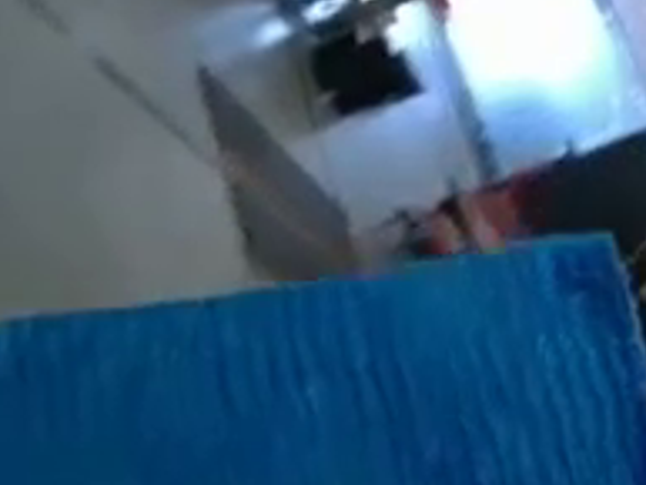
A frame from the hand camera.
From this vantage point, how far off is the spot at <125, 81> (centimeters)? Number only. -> 383.9
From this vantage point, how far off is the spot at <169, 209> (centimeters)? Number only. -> 374.9
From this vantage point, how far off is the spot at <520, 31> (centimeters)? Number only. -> 520.4
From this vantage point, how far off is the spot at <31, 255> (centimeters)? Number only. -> 288.1
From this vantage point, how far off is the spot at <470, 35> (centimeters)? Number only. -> 529.5
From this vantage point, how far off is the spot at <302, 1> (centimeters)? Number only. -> 577.1
